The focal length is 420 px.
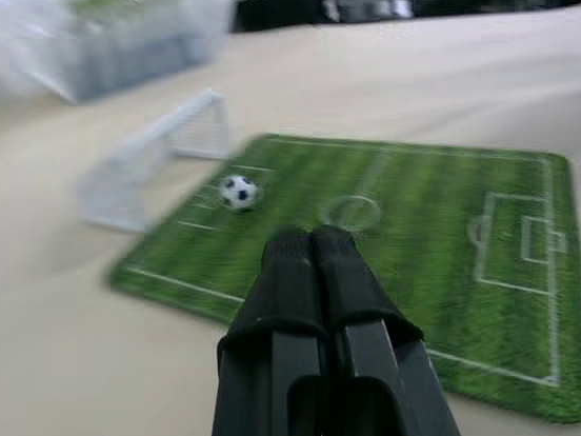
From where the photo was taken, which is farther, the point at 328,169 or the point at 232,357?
the point at 328,169

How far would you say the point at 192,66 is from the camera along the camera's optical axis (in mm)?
635

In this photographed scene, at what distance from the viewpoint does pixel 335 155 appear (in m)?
0.312

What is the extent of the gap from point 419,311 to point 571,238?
3.46 inches

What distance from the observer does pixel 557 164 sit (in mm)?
254

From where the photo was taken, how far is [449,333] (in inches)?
6.66

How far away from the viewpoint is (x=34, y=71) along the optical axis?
515 millimetres

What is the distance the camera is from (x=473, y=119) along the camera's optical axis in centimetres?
32.7

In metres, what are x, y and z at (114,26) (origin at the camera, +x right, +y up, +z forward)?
(-0.235, 0.255, 0.545)

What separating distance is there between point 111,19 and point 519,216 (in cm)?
54.7

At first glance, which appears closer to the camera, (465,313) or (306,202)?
(465,313)

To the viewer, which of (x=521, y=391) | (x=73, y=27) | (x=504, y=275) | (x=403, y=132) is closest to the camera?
(x=521, y=391)

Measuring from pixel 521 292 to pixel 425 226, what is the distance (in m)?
0.060

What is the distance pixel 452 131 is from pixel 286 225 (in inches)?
6.19

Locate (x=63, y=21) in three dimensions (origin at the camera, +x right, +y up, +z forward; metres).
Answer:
(-0.280, 0.243, 0.501)

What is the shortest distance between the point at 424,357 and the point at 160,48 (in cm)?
62.6

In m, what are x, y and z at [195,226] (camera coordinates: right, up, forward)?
(-0.061, -0.006, 0.264)

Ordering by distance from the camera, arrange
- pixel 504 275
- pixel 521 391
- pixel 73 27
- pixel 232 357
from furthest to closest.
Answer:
1. pixel 73 27
2. pixel 504 275
3. pixel 521 391
4. pixel 232 357

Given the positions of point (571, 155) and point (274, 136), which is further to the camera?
point (274, 136)

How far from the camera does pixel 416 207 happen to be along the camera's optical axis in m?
0.241

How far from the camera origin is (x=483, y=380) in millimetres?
150

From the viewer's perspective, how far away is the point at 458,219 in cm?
22.7
